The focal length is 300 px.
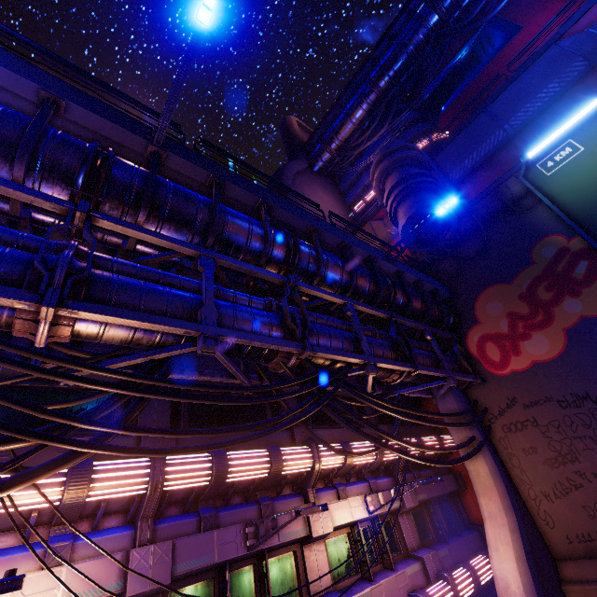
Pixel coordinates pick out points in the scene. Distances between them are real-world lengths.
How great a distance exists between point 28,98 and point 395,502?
53.2 feet

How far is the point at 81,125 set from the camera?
640 cm

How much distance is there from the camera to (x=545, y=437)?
11711 mm

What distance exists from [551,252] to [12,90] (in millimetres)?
18090

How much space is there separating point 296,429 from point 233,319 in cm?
595

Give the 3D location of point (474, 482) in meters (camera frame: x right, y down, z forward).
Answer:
(6.90, 7.23, 11.71)

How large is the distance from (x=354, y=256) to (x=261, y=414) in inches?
275

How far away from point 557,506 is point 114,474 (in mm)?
14811

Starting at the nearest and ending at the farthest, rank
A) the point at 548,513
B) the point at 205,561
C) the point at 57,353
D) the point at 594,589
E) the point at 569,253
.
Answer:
the point at 205,561
the point at 57,353
the point at 594,589
the point at 548,513
the point at 569,253

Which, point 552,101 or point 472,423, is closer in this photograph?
point 472,423

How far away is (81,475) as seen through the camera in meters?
6.20

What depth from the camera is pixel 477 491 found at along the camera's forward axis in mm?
11523

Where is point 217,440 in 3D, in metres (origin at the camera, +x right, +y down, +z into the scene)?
(-2.42, 4.26, 8.95)

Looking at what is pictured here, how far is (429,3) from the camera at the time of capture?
94.6 feet

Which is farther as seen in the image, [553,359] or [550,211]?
[550,211]

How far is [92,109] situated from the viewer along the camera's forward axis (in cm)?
630

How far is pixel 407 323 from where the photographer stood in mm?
12148

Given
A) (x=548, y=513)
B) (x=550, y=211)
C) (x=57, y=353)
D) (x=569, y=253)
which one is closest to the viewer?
(x=57, y=353)

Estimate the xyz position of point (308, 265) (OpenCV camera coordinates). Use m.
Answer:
(0.30, -1.02, 9.20)

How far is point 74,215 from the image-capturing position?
18.5 ft

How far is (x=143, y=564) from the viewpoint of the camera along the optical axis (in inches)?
251

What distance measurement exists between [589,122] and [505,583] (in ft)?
57.2
